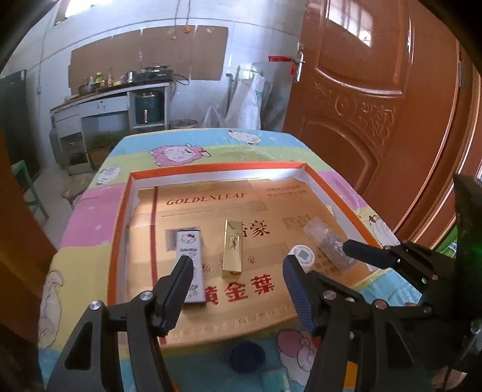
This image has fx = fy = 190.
**Question:** How far should the jaws open to grab the gold box located at (232,247)?
**Answer:** 1.8 cm.

**Question:** Okay, the round white lid-shaped jar located at (304,255) versus the brown door located at (377,105): which one's closer to the camera?
**Answer:** The round white lid-shaped jar.

**Question:** Is it the blue cap located at (247,357) or the white cartoon-cat box located at (189,242) that's farther from the camera?
**Answer:** The white cartoon-cat box.

